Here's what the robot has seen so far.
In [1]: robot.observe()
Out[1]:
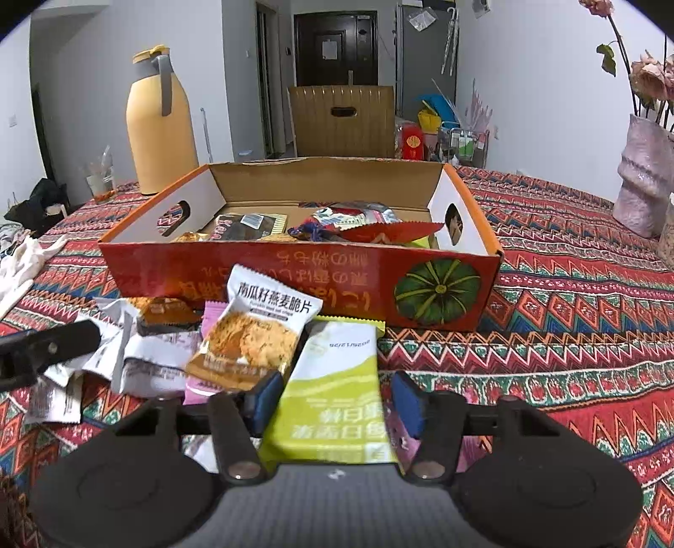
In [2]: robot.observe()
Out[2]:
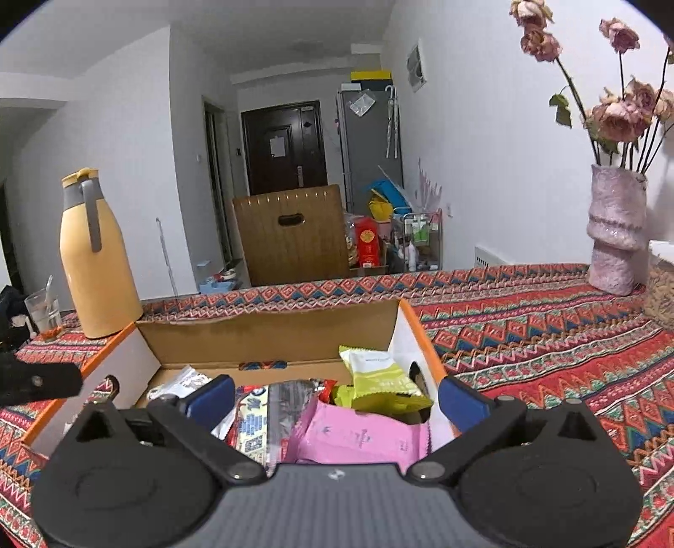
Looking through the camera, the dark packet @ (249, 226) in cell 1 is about 33.4 cm away.
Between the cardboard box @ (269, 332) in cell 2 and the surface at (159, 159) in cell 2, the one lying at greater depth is the surface at (159, 159) in cell 2.
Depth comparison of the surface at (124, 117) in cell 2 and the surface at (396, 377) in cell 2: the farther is the surface at (124, 117) in cell 2.
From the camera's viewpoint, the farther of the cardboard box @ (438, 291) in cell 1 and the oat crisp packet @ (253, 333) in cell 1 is the cardboard box.
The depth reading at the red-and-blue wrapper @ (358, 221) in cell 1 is 22.5 cm.
